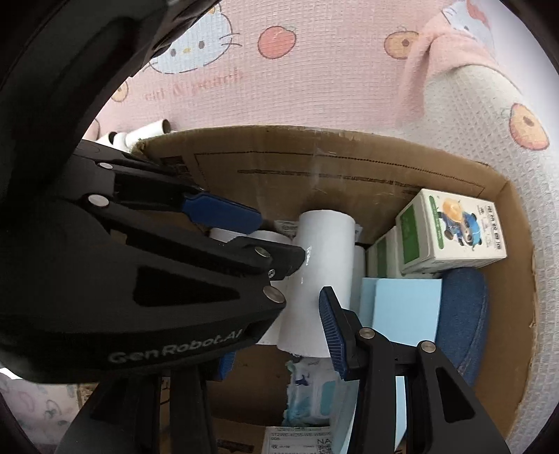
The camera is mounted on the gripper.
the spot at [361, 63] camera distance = 23.0 centimeters
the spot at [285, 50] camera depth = 24.0 centimeters
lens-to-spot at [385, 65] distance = 22.1 centimeters
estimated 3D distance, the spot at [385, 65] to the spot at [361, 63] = 3.8 centimeters
